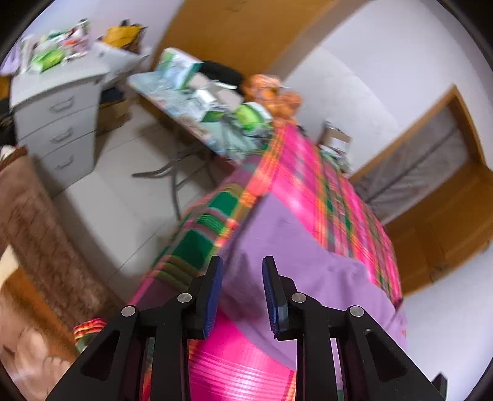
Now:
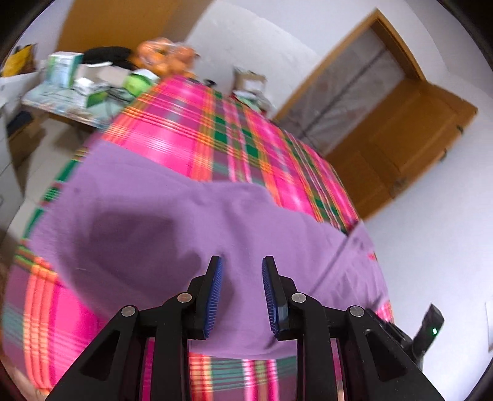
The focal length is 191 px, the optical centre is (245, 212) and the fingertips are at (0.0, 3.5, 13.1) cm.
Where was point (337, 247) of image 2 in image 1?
[390, 319]
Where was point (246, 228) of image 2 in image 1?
[353, 297]
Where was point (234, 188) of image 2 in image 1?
[348, 262]
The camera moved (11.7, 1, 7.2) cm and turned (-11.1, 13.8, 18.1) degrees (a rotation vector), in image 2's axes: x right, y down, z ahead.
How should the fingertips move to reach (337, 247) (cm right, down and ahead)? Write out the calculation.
Match in image 1: (390, 319)
Lens distortion: too large to triangulate
Estimated depth: about 29.9 cm
Right of the camera: about 16.0 cm
Down from the camera: about 6.1 cm
From the fingertips = (right, down, depth) - fingertips = (16.0, 6.1, 29.9) - (0.0, 3.5, 13.1) = (16.0, 2.6, 16.8) cm
Between the fingers? no
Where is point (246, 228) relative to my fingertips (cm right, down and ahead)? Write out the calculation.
Match in image 1: (353, 297)
Lens distortion: too large to triangulate
Estimated depth: about 20.2 cm
Right of the camera = (x - centre x) * depth / focal length = (246 - 245) * 20.2 / 191 = 0.1 cm
Down from the camera = (y - centre y) * depth / focal length = (228 - 212) * 20.2 / 191 = 1.7 cm
From the fingertips = (right, down, depth) - fingertips = (0.1, 1.7, 20.2) - (0.0, 3.5, 13.1) = (0.1, -1.8, 7.1) cm
Between the fingers? no
